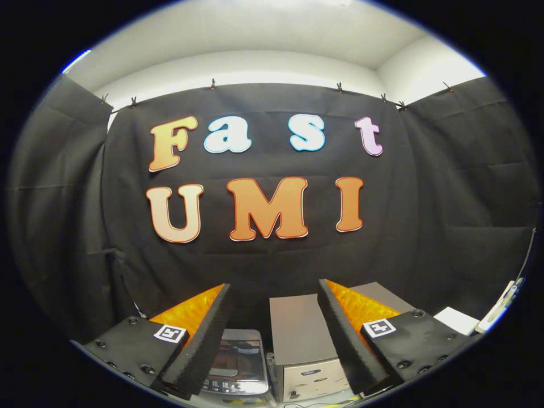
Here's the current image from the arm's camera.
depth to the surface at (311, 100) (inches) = 37
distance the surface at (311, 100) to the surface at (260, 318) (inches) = 60
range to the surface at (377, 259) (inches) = 36
